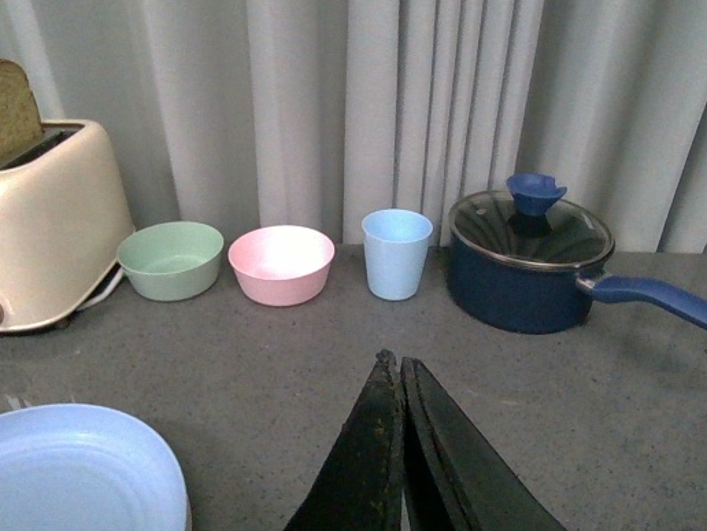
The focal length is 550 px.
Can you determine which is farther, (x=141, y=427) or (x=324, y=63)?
(x=324, y=63)

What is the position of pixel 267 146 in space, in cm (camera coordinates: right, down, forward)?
(-9.9, -13.8, 62.7)

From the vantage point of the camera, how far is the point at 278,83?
57.9 centimetres

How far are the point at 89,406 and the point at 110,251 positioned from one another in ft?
0.852

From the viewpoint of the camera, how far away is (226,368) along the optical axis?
50.4 cm

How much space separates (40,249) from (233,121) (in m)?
0.261

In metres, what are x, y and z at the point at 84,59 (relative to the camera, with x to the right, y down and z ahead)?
(-0.307, -0.234, 0.604)

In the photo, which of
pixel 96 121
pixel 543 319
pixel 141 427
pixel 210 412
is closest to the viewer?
pixel 141 427

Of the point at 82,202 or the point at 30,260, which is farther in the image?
the point at 82,202

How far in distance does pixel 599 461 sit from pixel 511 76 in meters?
0.388

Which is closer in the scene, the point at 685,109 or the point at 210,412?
the point at 210,412

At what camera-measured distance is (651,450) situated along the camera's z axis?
436mm

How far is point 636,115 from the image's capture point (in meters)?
0.634

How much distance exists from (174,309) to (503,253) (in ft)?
1.126

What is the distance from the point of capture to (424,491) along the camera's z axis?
0.071 meters

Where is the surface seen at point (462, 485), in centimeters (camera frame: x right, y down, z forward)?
(1.3, 2.7, 6.8)

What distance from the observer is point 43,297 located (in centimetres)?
51.3

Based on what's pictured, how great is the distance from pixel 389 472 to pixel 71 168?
0.567 meters

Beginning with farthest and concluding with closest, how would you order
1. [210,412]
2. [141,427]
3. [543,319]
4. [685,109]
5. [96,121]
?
1. [96,121]
2. [685,109]
3. [543,319]
4. [210,412]
5. [141,427]

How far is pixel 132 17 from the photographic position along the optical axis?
1.915ft

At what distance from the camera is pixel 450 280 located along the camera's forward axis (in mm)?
605

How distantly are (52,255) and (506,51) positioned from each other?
49.8 cm

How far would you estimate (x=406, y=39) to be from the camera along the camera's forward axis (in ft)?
1.830
